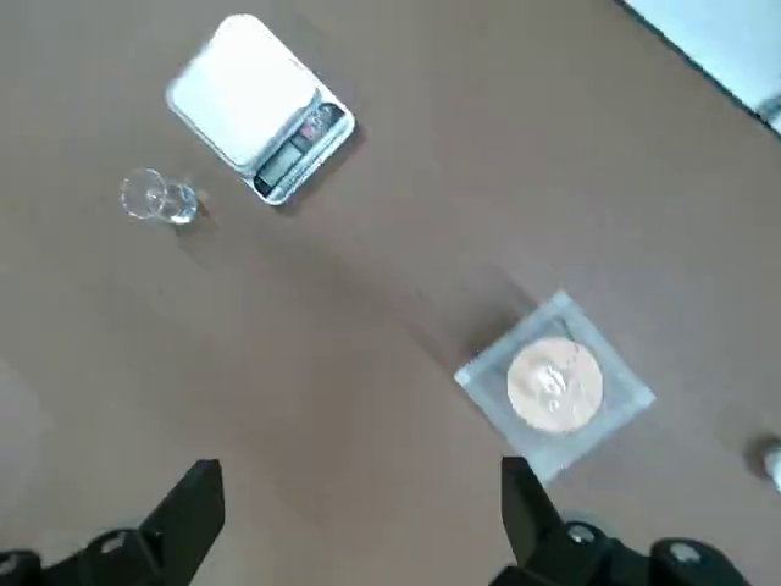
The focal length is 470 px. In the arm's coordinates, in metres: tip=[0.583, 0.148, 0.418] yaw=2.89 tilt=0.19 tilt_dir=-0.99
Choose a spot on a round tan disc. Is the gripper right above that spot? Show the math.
Round tan disc: at (554, 377)
Spot straight below the gripper: (436, 345)
Error right in the image ≈ 0.111 m
Error up in the image ≈ -0.016 m
Image right, in the arm's axes = (cos(yaw), sin(yaw)) = (cos(2.89), sin(2.89)) = (-0.969, 0.249)
Image up, in the arm's axes = (-sin(yaw), cos(yaw)) = (-0.249, -0.969)
Move = error right * image right + error up * image up = 0.111 * (-0.969, 0.249) + (-0.016) * (-0.249, -0.969) = (-0.104, 0.043) m
New position = tip + move = (0.583, 0.148) + (-0.104, 0.043) = (0.479, 0.191) m
Distance to move = sqrt((-0.104)^2 + 0.043^2) = 0.113 m
Lined up (within 0.02 m)? 0.113 >= 0.02, so no
